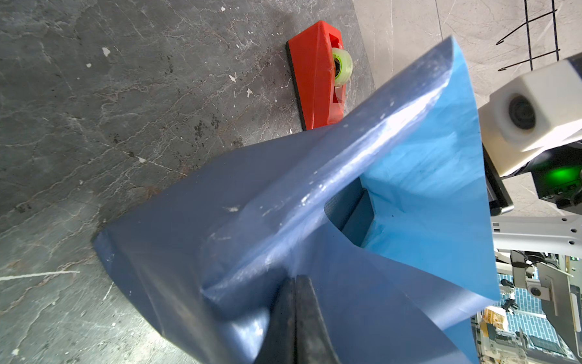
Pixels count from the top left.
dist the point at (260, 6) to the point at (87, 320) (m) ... 0.35
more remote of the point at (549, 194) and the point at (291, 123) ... point at (291, 123)
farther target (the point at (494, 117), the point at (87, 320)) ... point at (87, 320)
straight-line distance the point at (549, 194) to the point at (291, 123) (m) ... 0.28
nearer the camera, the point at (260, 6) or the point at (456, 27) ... point at (260, 6)
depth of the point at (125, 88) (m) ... 0.17
